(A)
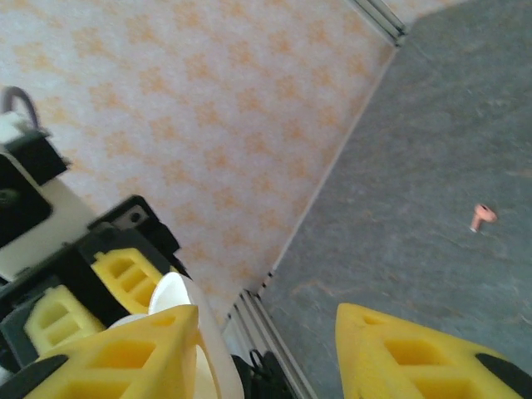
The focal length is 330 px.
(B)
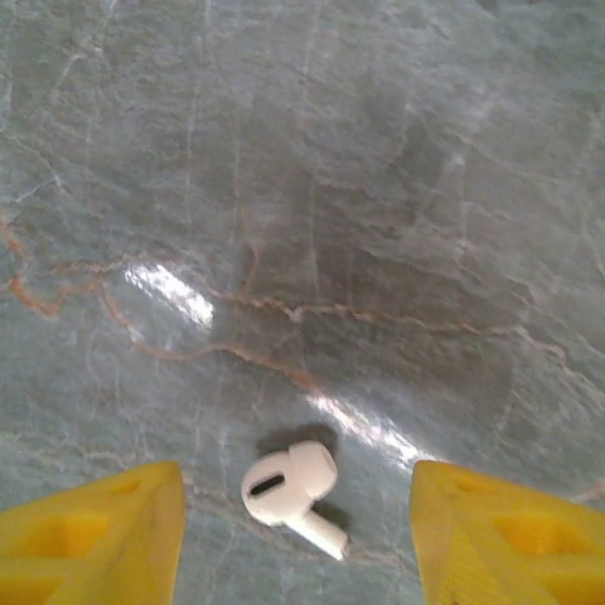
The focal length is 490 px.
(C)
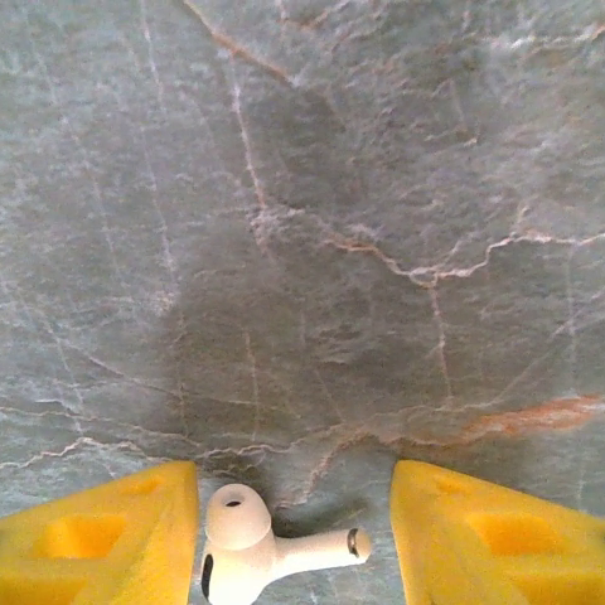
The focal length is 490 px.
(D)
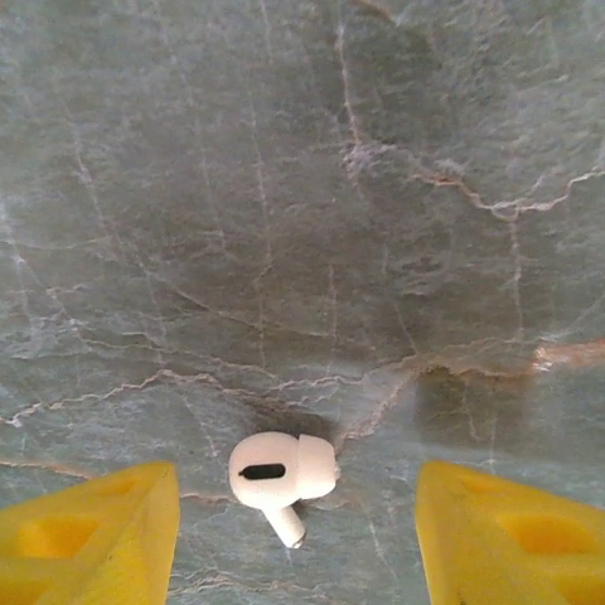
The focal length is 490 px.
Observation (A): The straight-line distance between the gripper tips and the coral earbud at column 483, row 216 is 15.1 inches.
